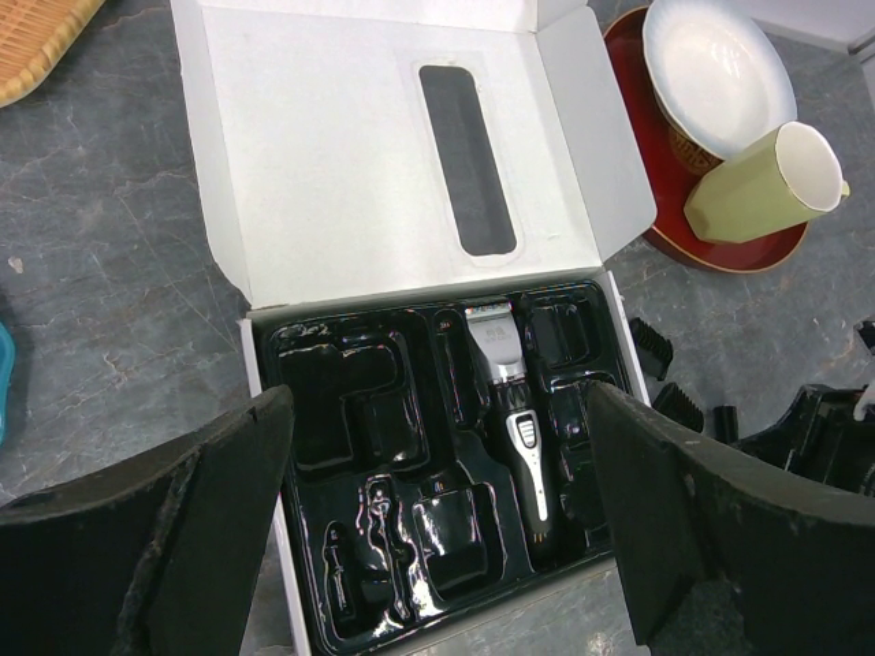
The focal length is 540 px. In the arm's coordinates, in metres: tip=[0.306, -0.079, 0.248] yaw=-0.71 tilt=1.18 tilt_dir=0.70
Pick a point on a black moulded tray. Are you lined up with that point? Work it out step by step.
Black moulded tray: at (399, 499)
Going straight down, the gripper lands at: (330, 443)
Offset right in the image ≈ 0.043 m
Offset up in the image ≈ -0.033 m
Image right, in the arm's axes = (cos(yaw), sin(yaw)) = (cos(-0.71), sin(-0.71)) = (0.758, -0.652)
Image up, in the arm's axes = (-sin(yaw), cos(yaw)) = (0.652, 0.758)
Move = offset right × image right + offset up × image up = 0.043 × (0.758, -0.652) + (-0.033) × (0.652, 0.758) = (0.011, -0.053) m
New position = tip + move = (0.306, -0.079) + (0.011, -0.053) = (0.317, -0.132) m
Distance to move = √(0.011² + (-0.053)²) = 0.054 m
Lined up (within 0.02 m)? 0.054 ≥ 0.02, so no
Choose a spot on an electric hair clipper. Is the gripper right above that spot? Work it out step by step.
Electric hair clipper: at (512, 417)
Going straight down, the gripper lands at: (330, 443)
Offset right in the image ≈ 0.122 m
Offset up in the image ≈ 0.019 m
Image right, in the arm's axes = (cos(yaw), sin(yaw)) = (cos(-0.71), sin(-0.71)) = (0.758, -0.652)
Image up, in the arm's axes = (-sin(yaw), cos(yaw)) = (0.652, 0.758)
Move = offset right × image right + offset up × image up = 0.122 × (0.758, -0.652) + 0.019 × (0.652, 0.758) = (0.105, -0.065) m
New position = tip + move = (0.306, -0.079) + (0.105, -0.065) = (0.411, -0.144) m
Distance to move = √(0.105² + (-0.065)²) = 0.123 m
Lined up (within 0.02 m)? 0.123 ≥ 0.02, so no
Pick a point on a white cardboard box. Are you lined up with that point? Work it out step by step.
White cardboard box: at (326, 198)
Going straight down, the gripper lands at: (330, 443)
Offset right in the image ≈ -0.013 m
Offset up in the image ≈ 0.151 m
Image right, in the arm's axes = (cos(yaw), sin(yaw)) = (cos(-0.71), sin(-0.71)) = (0.758, -0.652)
Image up, in the arm's axes = (-sin(yaw), cos(yaw)) = (0.652, 0.758)
Move = offset right × image right + offset up × image up = -0.013 × (0.758, -0.652) + 0.151 × (0.652, 0.758) = (0.089, 0.123) m
New position = tip + move = (0.306, -0.079) + (0.089, 0.123) = (0.395, 0.044) m
Distance to move = √(0.089² + 0.123²) = 0.152 m
Lined up (within 0.02 m)? 0.152 ≥ 0.02, so no
